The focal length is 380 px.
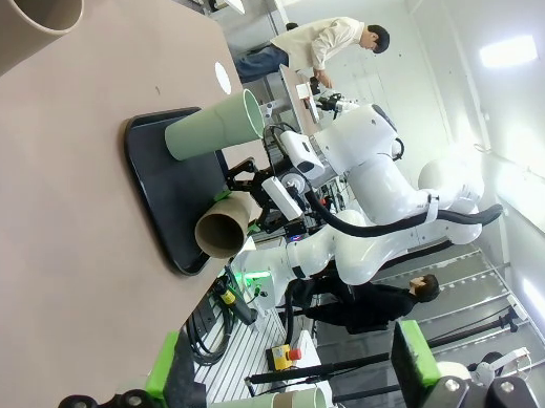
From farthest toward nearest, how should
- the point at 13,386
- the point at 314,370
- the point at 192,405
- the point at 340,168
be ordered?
the point at 314,370 > the point at 192,405 > the point at 340,168 > the point at 13,386

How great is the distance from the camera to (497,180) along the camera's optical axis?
3611mm

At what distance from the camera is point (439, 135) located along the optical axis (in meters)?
4.82

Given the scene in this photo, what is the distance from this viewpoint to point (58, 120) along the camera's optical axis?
1.295 feet

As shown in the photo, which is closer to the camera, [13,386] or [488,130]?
[13,386]

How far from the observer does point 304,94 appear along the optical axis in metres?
2.66

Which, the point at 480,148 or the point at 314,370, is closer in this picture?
the point at 314,370

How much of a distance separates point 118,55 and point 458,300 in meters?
4.43

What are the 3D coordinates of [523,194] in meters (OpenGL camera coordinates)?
(2.344, 0.077, -3.015)

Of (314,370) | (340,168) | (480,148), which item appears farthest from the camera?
(480,148)

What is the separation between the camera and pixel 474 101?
11.580ft

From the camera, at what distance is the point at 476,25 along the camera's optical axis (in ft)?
9.34

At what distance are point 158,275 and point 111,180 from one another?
0.482ft

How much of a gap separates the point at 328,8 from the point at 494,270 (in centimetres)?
378.8

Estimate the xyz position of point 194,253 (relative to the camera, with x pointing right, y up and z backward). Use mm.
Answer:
(-131, -83, -627)

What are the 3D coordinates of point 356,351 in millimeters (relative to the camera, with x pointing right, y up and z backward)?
(908, -1614, -3857)

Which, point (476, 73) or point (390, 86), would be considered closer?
point (476, 73)

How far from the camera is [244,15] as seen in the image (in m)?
3.79

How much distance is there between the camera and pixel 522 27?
6.898 ft

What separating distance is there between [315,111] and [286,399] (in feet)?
8.55

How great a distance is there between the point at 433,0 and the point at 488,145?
1.73 metres

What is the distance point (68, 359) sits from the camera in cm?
32.1

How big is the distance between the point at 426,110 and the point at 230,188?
481.2 centimetres
